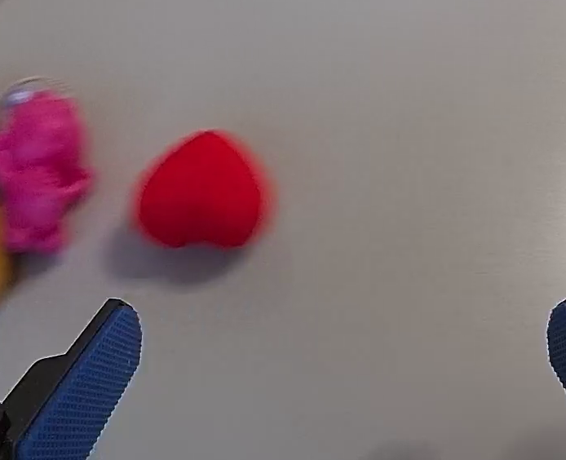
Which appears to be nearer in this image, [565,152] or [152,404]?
[152,404]

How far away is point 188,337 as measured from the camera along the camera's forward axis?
0.163 metres

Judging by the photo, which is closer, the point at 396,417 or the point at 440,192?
the point at 396,417

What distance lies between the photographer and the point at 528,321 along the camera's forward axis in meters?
0.148

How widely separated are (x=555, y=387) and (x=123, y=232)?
0.531ft

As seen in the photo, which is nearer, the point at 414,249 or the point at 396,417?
the point at 396,417

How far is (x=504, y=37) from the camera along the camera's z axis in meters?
0.219

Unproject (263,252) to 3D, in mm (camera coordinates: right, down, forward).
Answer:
(-7, 8, 175)

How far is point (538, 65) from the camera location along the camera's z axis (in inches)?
8.14

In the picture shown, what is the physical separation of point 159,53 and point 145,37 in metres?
0.020

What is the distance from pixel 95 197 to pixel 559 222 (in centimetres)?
18.2

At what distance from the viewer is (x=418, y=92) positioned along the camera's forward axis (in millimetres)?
206

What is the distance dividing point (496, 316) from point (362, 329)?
4.4 centimetres

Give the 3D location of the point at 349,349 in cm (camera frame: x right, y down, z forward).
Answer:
(2.0, 3.8, 15.3)

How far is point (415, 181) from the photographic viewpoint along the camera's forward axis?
0.182 m

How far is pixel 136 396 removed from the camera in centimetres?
15.4

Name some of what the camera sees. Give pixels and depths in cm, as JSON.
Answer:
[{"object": "red heart toy", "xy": [202, 201], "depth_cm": 16.2}, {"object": "grey table", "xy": [386, 65], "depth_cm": 21.7}]

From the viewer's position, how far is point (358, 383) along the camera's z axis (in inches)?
5.82
